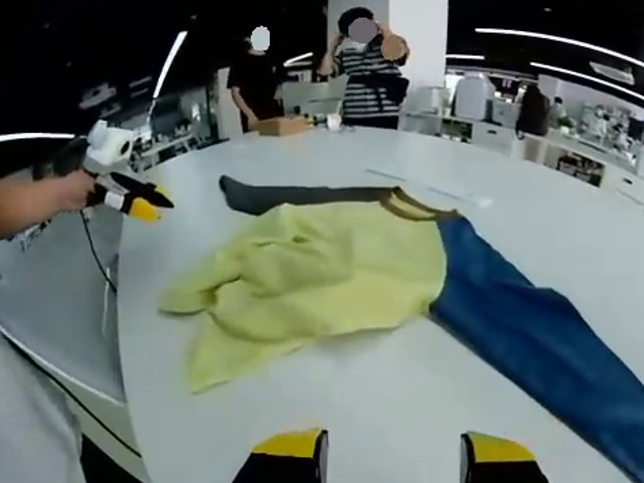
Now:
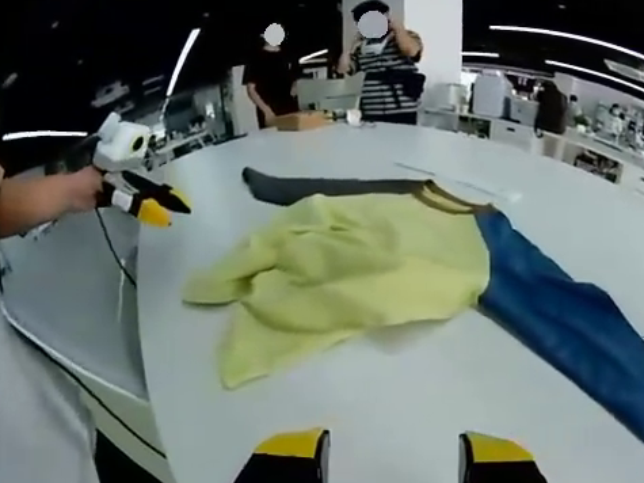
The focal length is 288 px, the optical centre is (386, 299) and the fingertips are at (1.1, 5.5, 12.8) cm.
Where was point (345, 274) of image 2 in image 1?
[300, 286]
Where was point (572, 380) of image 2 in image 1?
[521, 388]
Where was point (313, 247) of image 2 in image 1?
[273, 260]
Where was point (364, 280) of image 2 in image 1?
[316, 291]
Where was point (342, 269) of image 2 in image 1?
[298, 280]
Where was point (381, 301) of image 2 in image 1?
[331, 312]
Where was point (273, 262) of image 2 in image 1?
[238, 273]
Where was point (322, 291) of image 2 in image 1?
[279, 301]
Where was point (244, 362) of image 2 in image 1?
[207, 369]
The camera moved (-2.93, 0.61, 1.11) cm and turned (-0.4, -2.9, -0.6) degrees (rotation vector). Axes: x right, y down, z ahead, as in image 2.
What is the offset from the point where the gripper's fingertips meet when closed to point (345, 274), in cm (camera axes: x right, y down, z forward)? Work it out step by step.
In image 1: (300, 286)
Lens distortion: too large to triangulate
Depth by eye ≈ 24.1 cm
Right of the camera = (x − centre x) × depth ÷ focal length = (345 − 386) × 24.1 ÷ 288 = -3.4 cm
Down from the camera = (y − centre y) × depth ÷ focal length = (274 − 299) × 24.1 ÷ 288 = -2.1 cm
Offset = (right, down, depth) − fingertips = (-3.4, -2.1, 24.1) − (1.1, 5.5, 12.8) = (-4.5, -7.6, 11.3) cm
Is that point where the fingertips would close? no
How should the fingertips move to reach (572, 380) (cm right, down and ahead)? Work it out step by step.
In image 1: (521, 388)
Lens distortion: too large to triangulate
Depth by eye ≈ 18.3 cm
Right of the camera ≈ 14.4 cm
Down from the camera ≈ 6.3 cm
Offset = (right, down, depth) − fingertips = (14.4, 6.3, 18.3) − (1.1, 5.5, 12.8) = (13.3, 0.8, 5.5) cm
Is that point where the fingertips would close? no
